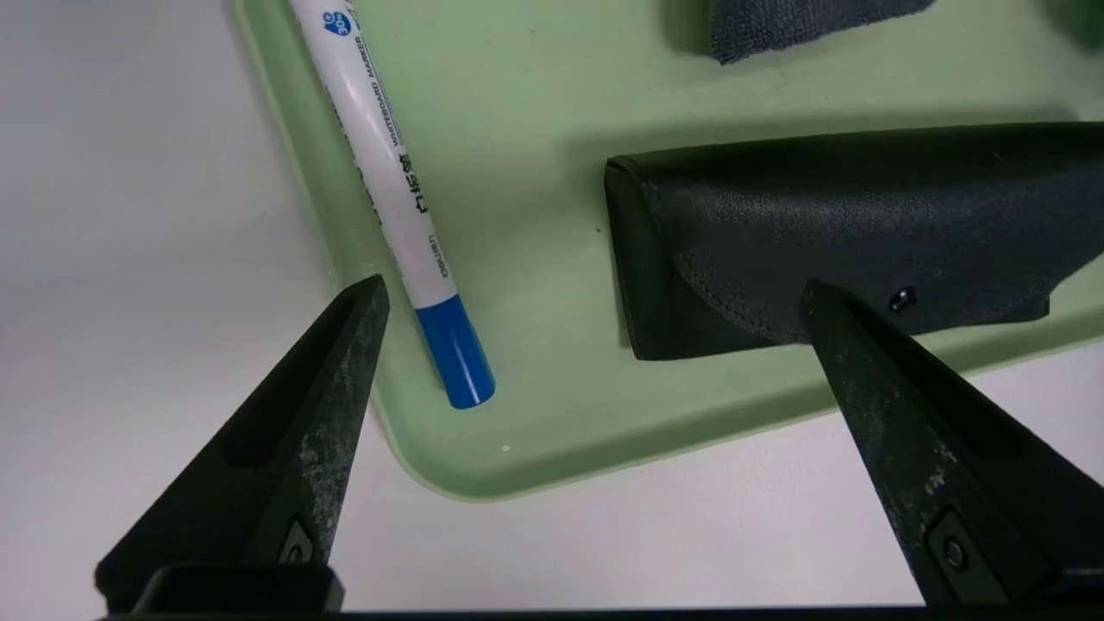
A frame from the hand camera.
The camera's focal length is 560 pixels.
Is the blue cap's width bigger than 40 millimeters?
no
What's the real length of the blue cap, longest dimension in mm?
approx. 37 millimeters
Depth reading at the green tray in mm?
approx. 179 millimeters
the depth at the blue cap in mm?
approx. 183 millimeters
